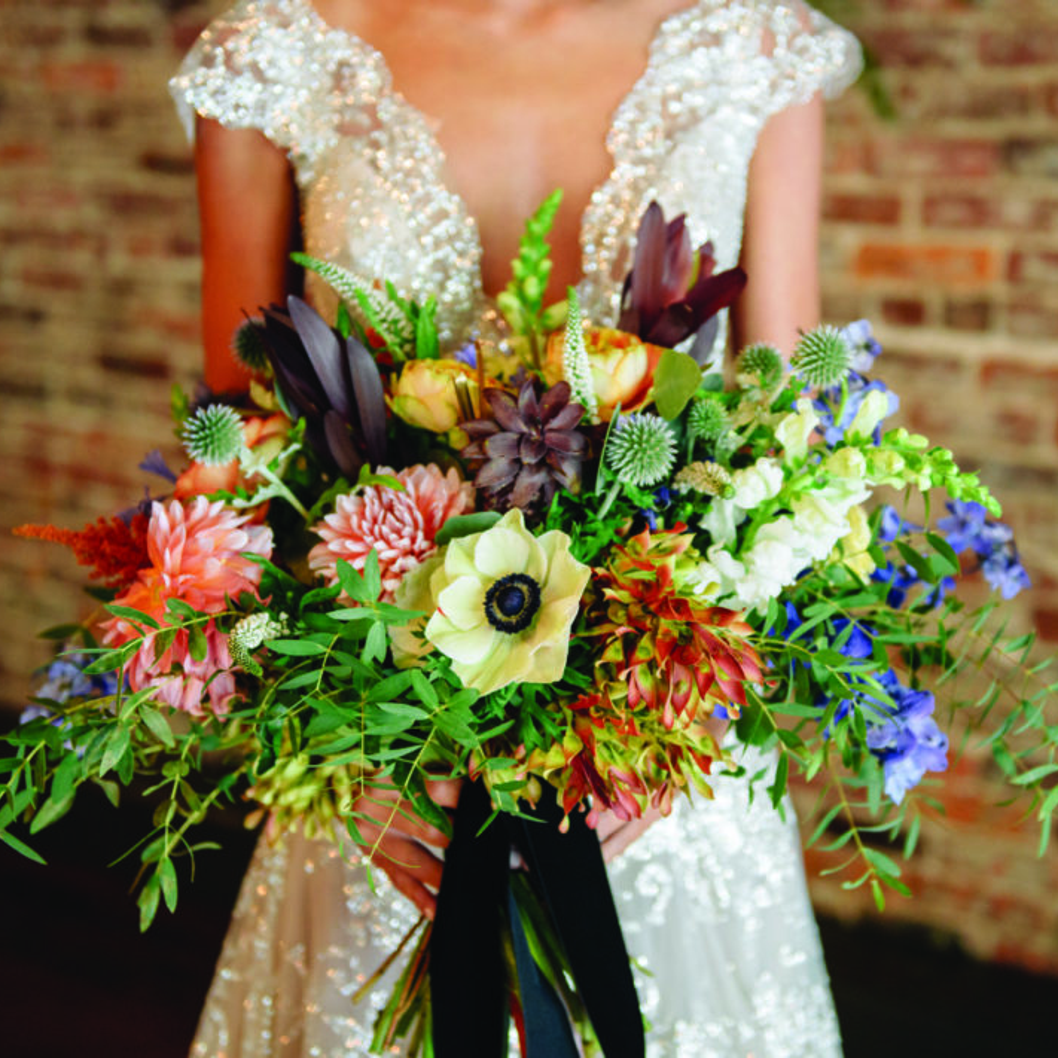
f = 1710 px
the blue delphinium at [906, 738] measured width (metres):
0.06
the blue delphinium at [906, 738] distance from lens (metres):
1.26
